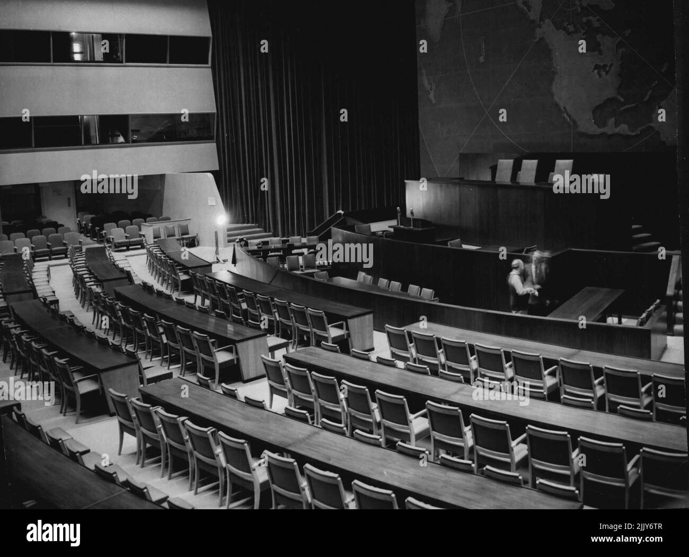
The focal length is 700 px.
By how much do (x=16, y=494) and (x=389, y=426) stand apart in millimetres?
3187

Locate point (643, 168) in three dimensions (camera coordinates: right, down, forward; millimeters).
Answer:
(5197, -1911, 12141)

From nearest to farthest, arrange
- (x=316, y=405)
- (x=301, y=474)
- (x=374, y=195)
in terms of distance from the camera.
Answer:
(x=301, y=474), (x=316, y=405), (x=374, y=195)

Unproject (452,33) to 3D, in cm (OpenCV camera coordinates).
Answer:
(269, -608, 1734)

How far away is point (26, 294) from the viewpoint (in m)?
12.1

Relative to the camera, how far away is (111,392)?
7195 mm

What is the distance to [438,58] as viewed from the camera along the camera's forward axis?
17859mm

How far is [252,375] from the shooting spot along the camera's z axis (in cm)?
924

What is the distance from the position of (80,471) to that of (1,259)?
12.0m

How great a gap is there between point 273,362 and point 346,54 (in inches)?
553

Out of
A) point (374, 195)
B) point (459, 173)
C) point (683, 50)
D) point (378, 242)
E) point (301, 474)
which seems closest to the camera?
point (683, 50)

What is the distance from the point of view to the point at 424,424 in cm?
668

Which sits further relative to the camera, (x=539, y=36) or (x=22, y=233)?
(x=22, y=233)

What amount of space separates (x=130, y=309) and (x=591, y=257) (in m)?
7.13

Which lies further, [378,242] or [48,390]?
[378,242]

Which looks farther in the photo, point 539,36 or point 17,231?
point 17,231

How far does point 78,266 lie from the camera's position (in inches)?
585

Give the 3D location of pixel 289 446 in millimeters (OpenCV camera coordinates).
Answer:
(-449, 1360, 5664)

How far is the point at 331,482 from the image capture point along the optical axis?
4.86 m

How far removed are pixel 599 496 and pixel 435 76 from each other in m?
14.5

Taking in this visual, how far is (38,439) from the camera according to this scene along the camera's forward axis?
596cm

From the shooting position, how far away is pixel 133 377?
8320 millimetres

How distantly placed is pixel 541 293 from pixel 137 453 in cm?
627
